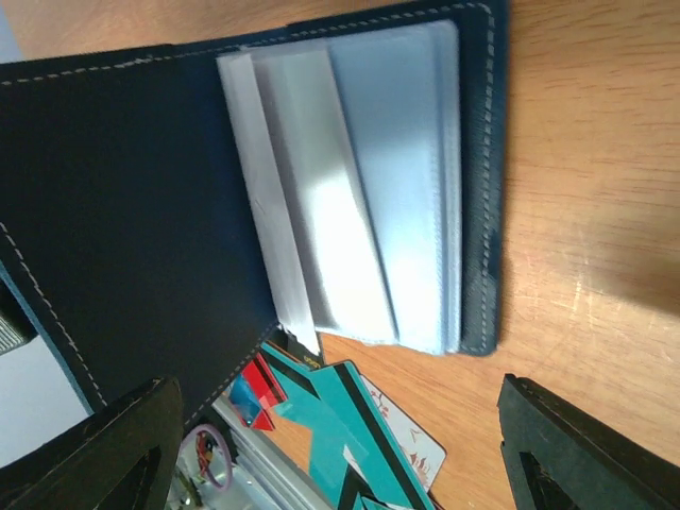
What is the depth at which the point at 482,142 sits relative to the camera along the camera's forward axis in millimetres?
108

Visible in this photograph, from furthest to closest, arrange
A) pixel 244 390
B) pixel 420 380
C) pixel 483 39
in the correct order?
pixel 244 390
pixel 420 380
pixel 483 39

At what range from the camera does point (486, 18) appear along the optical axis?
95mm

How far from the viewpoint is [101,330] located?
0.100m

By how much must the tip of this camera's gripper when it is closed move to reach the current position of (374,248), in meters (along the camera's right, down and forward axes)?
(0.011, -0.035, 0.038)

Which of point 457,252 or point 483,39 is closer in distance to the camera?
point 483,39

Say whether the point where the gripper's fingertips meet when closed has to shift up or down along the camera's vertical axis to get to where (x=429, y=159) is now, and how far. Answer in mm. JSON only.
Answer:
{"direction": "up", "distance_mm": 58}

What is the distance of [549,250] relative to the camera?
10.9 cm

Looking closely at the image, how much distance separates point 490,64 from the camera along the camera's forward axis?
0.099 meters

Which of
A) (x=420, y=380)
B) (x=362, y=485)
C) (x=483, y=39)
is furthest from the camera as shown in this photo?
(x=362, y=485)

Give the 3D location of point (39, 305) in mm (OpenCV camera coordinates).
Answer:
(-64, 12, 89)

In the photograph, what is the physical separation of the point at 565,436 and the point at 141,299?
0.325 feet

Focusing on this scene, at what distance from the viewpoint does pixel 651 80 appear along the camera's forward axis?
80mm

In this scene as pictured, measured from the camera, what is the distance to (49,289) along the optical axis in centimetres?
9.1

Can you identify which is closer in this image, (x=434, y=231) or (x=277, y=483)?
(x=434, y=231)

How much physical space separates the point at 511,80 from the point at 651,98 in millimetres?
29

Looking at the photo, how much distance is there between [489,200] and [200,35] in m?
0.161

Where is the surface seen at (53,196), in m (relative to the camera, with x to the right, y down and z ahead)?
(-0.064, -0.013, 0.093)

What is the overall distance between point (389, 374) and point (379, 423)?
38 millimetres

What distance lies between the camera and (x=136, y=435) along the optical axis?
75mm

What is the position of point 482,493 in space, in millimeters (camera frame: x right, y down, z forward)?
(61, 100, 172)

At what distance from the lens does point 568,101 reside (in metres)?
0.092

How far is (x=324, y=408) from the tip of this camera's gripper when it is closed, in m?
0.170

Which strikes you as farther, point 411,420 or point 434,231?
point 411,420

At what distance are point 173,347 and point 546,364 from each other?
0.111 meters

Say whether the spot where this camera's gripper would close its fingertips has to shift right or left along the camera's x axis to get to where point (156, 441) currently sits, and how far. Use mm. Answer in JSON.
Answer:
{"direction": "left", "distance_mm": 37}

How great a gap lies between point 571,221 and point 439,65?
5.0cm
